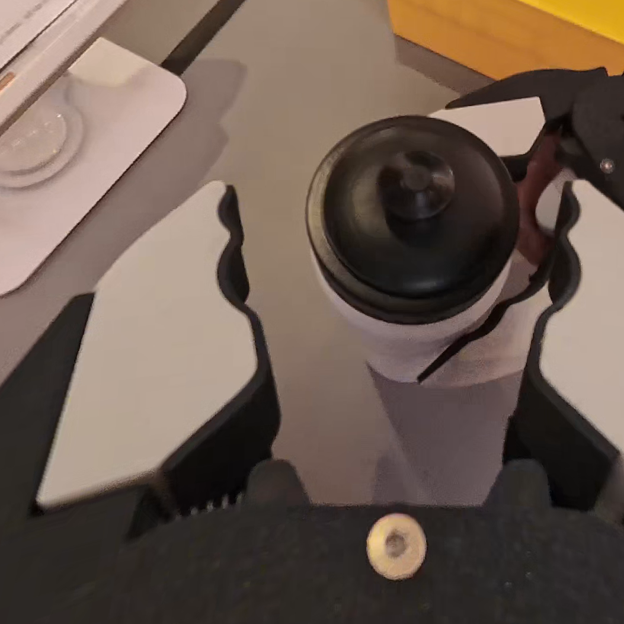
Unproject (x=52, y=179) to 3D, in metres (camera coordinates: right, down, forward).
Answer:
(-0.203, -0.114, 0.417)

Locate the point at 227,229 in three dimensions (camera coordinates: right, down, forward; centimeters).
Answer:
(-1.7, -1.9, 10.6)

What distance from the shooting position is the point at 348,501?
327 millimetres

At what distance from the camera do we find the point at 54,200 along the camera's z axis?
411 mm

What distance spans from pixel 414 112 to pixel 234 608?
0.386 m

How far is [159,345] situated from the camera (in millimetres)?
85

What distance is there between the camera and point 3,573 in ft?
0.211

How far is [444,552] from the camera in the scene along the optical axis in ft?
0.173

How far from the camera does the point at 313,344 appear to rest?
351mm

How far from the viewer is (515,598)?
0.049m

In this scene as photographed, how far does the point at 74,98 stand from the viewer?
0.431 m

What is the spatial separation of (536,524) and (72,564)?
1.95 inches

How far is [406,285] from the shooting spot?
0.130 metres

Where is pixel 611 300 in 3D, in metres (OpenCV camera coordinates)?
(0.053, -0.002, 0.077)
